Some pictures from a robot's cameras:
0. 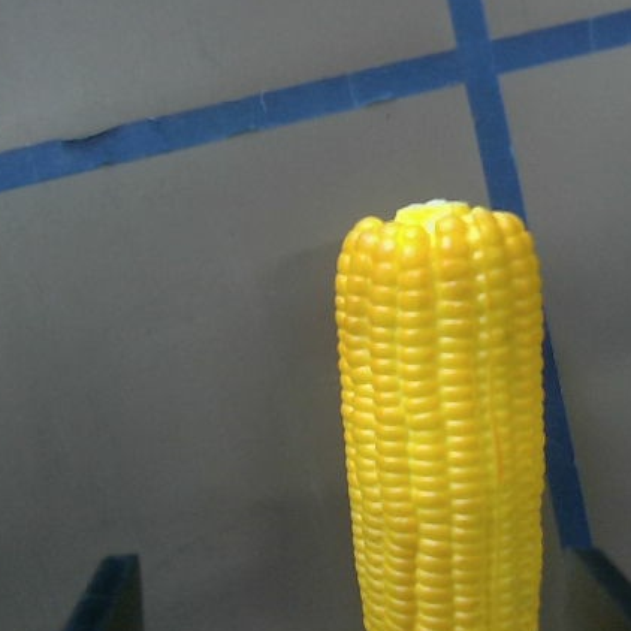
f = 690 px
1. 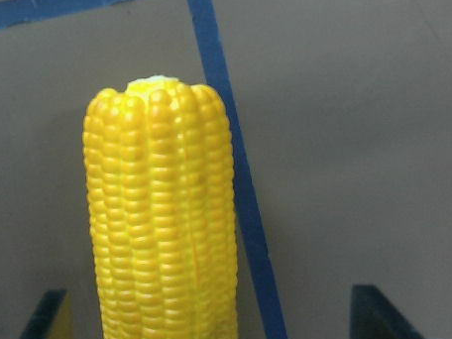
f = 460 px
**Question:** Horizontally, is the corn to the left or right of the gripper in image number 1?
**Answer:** left

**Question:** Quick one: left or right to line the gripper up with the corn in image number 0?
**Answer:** right

